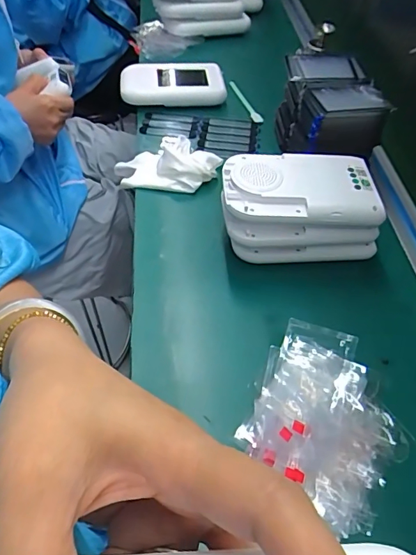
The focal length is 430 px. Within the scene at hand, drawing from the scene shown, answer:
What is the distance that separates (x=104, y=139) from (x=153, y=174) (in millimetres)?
335

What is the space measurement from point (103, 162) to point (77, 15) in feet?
1.332

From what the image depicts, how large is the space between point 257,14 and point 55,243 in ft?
1.961

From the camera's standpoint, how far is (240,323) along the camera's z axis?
0.441 metres

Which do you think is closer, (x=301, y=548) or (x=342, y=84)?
(x=301, y=548)

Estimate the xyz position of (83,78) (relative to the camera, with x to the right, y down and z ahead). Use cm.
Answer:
(-29.8, -47.5, 104.4)

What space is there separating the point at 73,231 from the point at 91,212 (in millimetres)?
47

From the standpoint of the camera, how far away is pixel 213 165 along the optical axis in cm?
54.5

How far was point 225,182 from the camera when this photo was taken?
430 mm

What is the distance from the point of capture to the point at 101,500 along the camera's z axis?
0.132 m

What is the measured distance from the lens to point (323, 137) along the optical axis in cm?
50.0

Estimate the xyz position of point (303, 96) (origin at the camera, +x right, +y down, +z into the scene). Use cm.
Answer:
(11.3, -21.4, 51.4)

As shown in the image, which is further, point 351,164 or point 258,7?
point 258,7

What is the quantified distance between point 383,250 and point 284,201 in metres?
0.135

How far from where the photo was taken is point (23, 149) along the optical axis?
62.0 centimetres

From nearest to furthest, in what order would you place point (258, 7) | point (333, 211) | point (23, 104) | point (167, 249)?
point (333, 211) → point (167, 249) → point (23, 104) → point (258, 7)

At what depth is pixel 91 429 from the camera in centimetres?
13.6

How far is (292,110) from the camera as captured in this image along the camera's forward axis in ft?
1.792

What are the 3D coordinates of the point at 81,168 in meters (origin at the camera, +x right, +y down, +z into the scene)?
(-0.234, -0.201, 0.804)

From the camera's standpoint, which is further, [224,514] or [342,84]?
[342,84]

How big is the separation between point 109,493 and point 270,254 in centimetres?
34.4

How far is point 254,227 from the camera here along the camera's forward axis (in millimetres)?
414

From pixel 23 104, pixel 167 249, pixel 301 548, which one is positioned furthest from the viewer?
pixel 23 104
